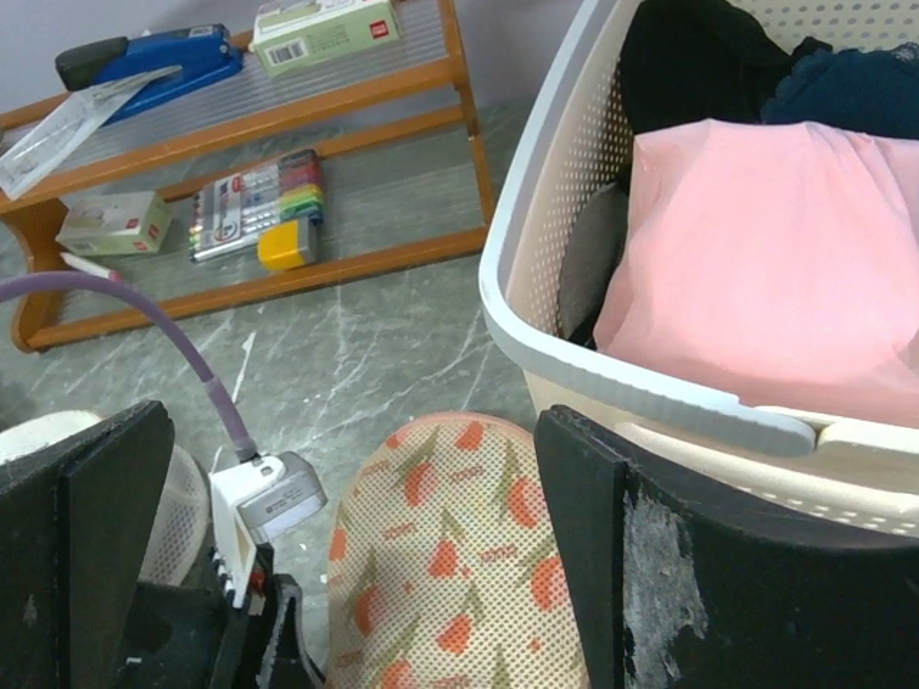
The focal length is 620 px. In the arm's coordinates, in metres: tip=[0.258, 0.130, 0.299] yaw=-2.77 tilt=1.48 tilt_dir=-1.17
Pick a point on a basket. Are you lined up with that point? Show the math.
Basket: at (878, 477)
Spot straight below the gripper: (498, 616)
Gap right in the picture ~ 0.157 m
Gap up in the picture ~ 0.018 m
Picture right, in the arm's axes = (cos(yaw), sin(yaw)) = (cos(-2.77), sin(-2.77)) = (-0.932, -0.363)
Picture up, in the arm's axes = (-sin(yaw), cos(yaw)) = (0.363, -0.932)
Move = gap right * picture right + gap up * picture up = 0.157 * (-0.932, -0.363) + 0.018 * (0.363, -0.932) = (-0.140, -0.074) m
Target = tip + move = (0.258, 0.130) + (-0.140, -0.074) = (0.118, 0.056) m
Distance to move = sqrt((-0.140)**2 + (-0.074)**2) = 0.158 m
Lined up (within 0.02 m)? 0.158 >= 0.02, so no
